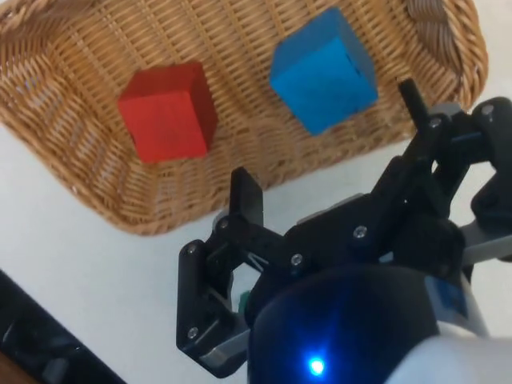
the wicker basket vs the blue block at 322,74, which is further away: the wicker basket
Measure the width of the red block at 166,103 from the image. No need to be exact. ~66 mm
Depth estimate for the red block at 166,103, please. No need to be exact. ~313 mm
